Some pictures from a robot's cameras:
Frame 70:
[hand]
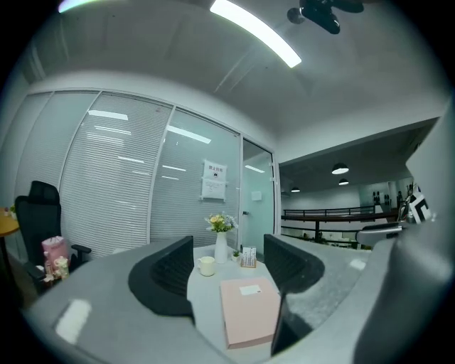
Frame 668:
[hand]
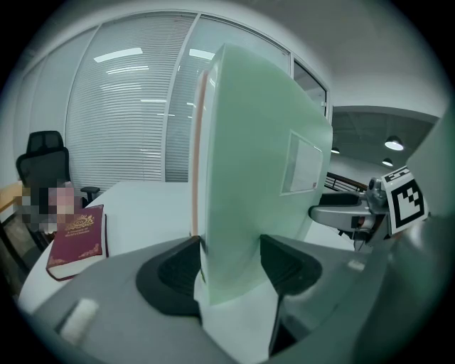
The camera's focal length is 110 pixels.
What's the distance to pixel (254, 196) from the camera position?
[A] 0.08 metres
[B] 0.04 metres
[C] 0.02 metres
[A]
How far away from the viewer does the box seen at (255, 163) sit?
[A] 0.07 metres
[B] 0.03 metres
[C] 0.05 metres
[A]
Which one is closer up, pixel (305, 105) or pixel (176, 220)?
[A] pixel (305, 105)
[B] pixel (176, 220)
[A]
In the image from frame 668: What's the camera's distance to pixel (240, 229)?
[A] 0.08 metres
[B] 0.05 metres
[A]
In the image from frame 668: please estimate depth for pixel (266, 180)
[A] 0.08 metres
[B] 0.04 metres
[A]
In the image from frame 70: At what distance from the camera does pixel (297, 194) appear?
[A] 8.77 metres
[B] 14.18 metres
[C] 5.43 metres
[C]
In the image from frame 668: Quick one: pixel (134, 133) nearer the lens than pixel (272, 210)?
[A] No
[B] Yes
[A]
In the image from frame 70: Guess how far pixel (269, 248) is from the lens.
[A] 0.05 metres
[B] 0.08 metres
[B]
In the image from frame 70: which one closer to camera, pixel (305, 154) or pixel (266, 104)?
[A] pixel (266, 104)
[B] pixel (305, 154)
[B]
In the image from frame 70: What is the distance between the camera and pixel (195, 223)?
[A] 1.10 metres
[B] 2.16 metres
[A]
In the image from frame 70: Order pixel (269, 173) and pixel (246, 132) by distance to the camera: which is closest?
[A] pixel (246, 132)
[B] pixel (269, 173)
[A]
